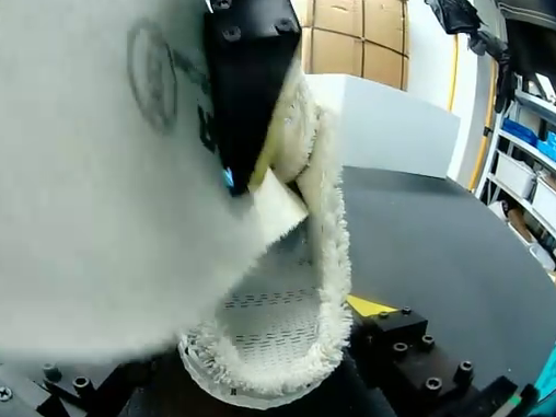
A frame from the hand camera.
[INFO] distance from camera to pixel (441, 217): 241 millimeters
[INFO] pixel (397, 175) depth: 350 millimeters
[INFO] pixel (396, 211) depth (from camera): 240 millimeters
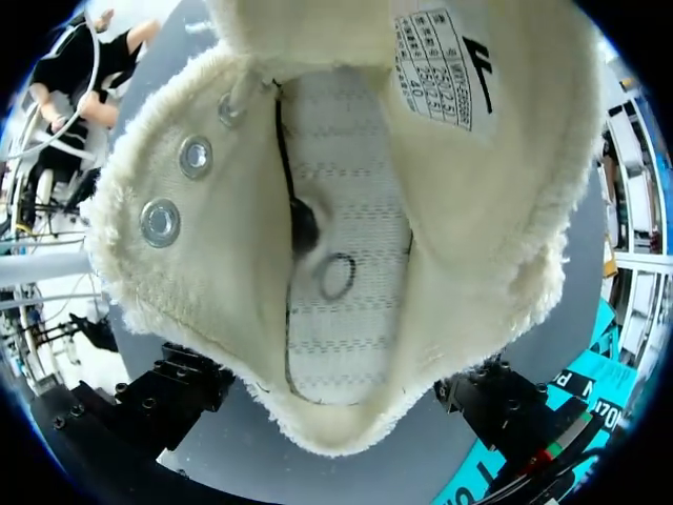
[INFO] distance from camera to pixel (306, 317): 119 millimeters
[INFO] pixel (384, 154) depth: 121 millimeters
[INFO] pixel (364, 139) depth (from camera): 121 millimeters
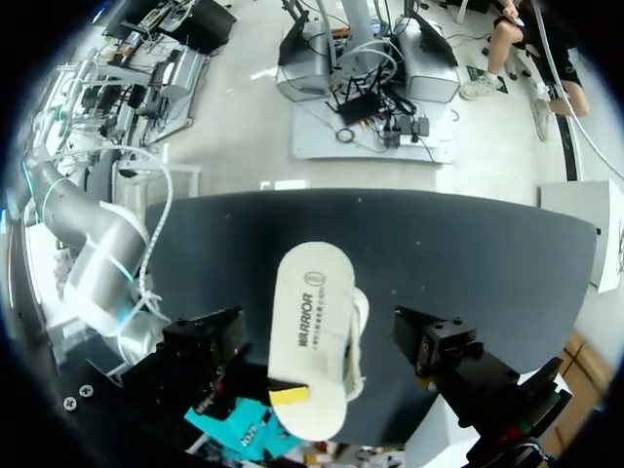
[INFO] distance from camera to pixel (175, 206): 391 millimeters
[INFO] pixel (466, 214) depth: 228 millimeters
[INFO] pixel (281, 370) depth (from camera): 170 millimeters
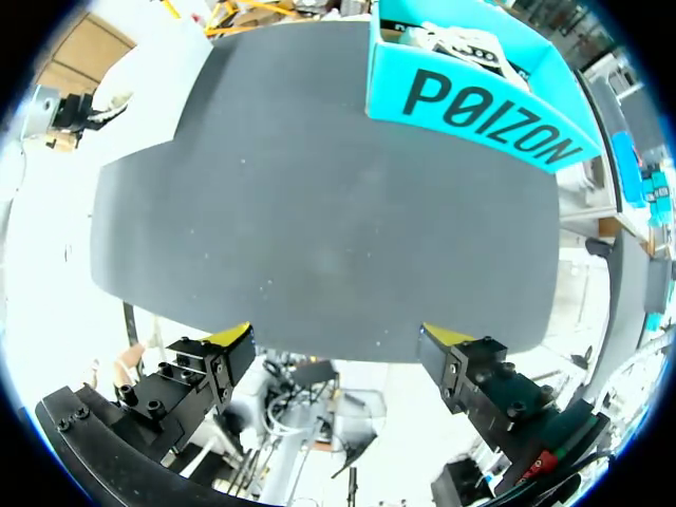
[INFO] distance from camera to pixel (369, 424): 736 millimeters
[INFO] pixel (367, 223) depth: 303 millimeters
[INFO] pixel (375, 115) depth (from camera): 290 millimeters
